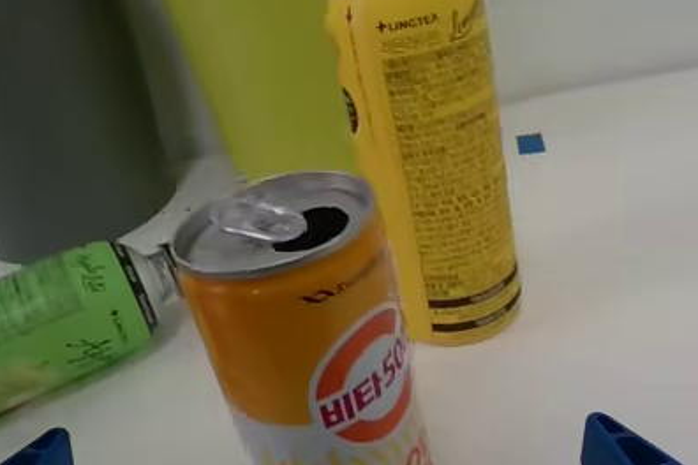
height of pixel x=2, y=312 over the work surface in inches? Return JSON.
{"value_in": 2.2}
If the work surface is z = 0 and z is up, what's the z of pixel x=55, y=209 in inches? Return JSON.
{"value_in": 1.5}
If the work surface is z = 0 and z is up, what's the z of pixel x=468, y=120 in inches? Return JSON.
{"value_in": 4.3}
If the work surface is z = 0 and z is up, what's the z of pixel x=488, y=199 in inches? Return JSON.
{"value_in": 2.8}
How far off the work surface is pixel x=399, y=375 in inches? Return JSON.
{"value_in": 3.5}
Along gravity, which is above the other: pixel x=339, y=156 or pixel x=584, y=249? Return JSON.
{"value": "pixel x=339, y=156"}
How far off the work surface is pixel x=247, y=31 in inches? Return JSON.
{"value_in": 5.3}
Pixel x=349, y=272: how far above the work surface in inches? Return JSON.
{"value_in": 5.0}
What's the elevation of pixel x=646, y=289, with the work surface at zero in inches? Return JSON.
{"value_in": 0.0}
